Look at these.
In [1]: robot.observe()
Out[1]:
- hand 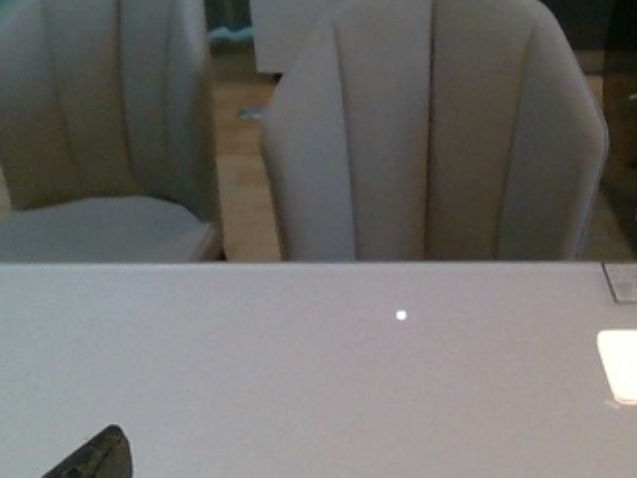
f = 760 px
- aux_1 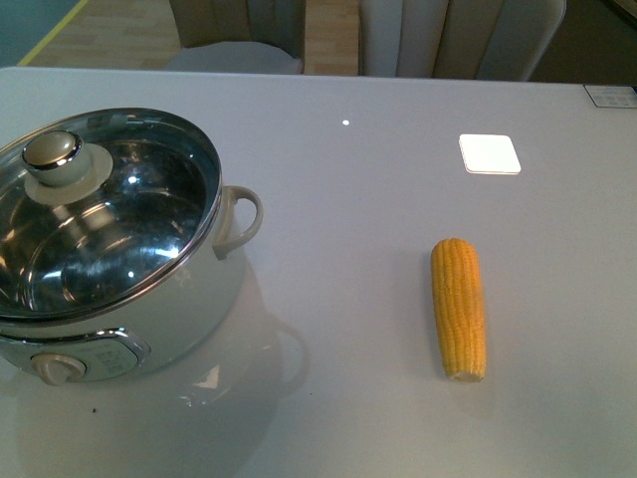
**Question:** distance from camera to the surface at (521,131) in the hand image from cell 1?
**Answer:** 1.006 m

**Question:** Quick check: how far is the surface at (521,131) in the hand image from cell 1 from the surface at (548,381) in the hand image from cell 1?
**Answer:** 0.451 m

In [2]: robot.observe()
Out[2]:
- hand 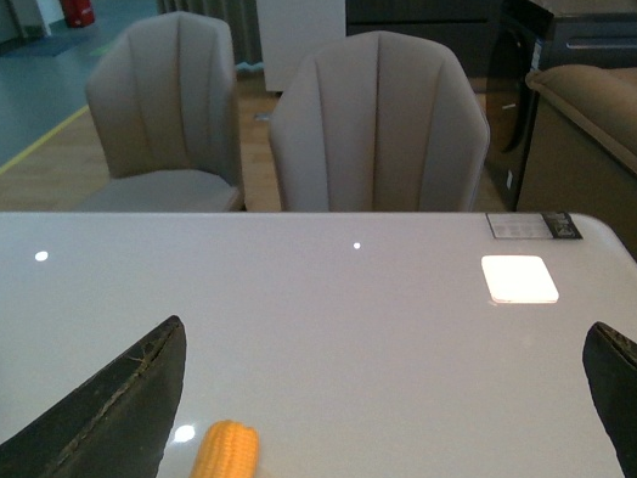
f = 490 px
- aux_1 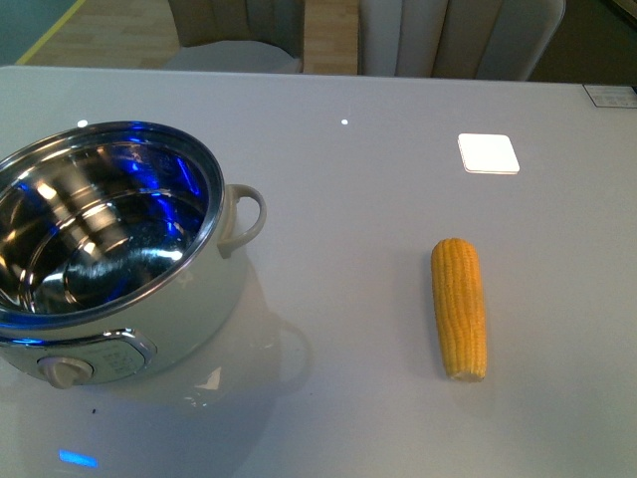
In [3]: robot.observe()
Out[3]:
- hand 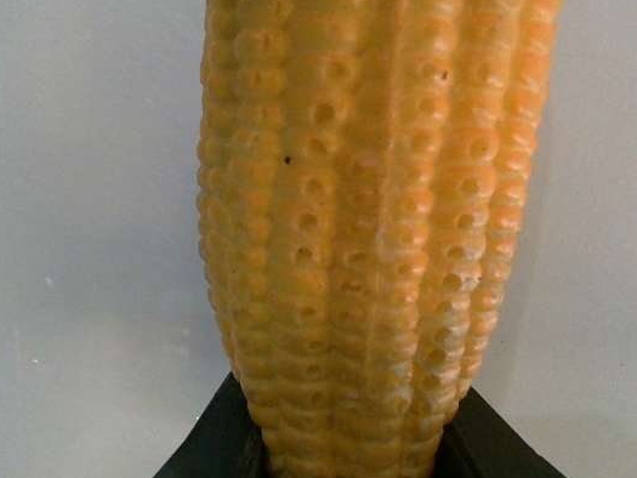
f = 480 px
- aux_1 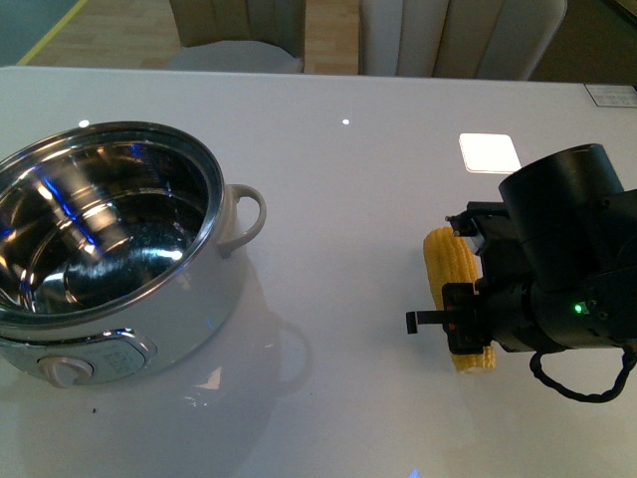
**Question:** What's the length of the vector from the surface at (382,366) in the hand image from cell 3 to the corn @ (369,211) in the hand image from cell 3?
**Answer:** 0.020 m

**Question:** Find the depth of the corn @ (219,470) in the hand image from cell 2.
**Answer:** 0.387 m

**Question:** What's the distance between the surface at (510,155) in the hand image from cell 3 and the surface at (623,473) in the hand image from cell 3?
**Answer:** 0.100 m

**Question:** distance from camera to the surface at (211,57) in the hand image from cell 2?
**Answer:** 1.261 m

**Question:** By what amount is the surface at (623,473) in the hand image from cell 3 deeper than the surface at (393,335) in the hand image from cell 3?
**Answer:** 0.058 m

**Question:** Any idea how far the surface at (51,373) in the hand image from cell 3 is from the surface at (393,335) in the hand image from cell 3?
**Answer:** 0.106 m

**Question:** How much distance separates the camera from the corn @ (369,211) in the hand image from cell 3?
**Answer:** 0.058 m

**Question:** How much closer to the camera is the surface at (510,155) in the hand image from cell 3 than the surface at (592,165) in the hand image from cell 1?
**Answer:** 0.876 m

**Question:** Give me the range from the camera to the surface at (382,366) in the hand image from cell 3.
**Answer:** 0.062 m

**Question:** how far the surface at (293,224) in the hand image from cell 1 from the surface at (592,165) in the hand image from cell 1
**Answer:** 0.398 m

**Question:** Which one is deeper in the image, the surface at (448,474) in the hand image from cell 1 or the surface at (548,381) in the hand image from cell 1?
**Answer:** the surface at (548,381) in the hand image from cell 1

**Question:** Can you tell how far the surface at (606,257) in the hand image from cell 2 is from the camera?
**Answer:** 0.707 m

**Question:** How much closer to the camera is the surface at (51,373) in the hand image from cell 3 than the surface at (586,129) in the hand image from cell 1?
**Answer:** 0.811 m

